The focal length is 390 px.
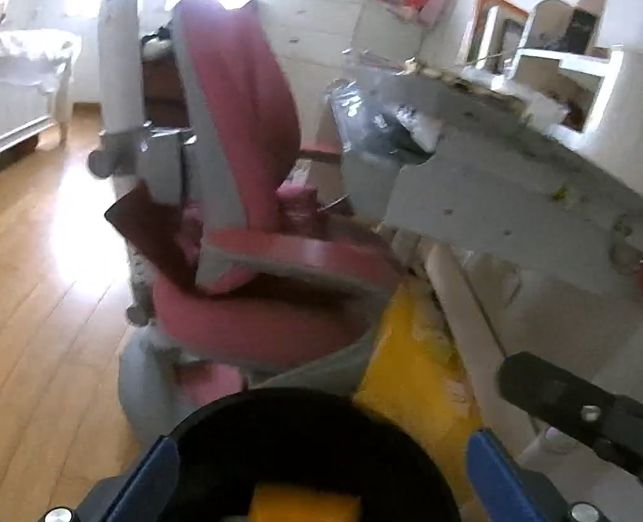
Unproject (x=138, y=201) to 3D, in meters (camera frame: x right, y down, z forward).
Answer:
(-0.242, -0.088, 0.478)

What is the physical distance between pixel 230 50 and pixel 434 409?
3.272 ft

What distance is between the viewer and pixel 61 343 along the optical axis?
88.0 cm

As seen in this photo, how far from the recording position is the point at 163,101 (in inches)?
91.76

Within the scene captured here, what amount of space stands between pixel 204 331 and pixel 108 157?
1.015 ft

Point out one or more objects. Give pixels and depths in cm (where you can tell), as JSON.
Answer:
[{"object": "pink desk chair", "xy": [254, 262], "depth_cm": 37.5}, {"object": "white desk", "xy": [520, 187]}, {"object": "round black trash bin", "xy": [217, 433], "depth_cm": 35.3}]

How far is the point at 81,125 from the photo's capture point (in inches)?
99.62

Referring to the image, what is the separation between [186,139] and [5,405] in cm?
78.5

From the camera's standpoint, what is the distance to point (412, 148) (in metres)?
0.35

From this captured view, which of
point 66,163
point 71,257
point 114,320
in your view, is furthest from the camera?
point 66,163

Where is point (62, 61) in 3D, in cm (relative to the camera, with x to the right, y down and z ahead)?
(-163.2, -139.4, 187.9)

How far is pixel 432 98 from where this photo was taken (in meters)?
0.18

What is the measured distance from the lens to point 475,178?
12.70 inches

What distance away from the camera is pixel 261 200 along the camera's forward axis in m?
0.41

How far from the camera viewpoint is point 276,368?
49.9 centimetres

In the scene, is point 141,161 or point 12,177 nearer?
point 141,161

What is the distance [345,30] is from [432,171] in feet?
6.48

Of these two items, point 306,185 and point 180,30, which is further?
point 306,185
